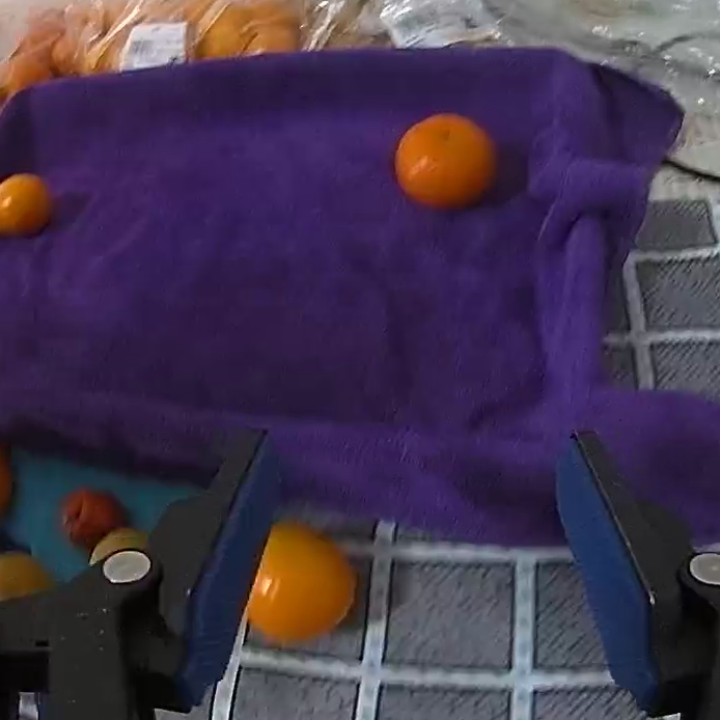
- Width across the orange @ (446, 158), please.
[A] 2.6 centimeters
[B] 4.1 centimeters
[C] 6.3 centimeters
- [B] 4.1 centimeters
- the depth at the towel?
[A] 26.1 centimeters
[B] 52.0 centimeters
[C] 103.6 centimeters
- [A] 26.1 centimeters
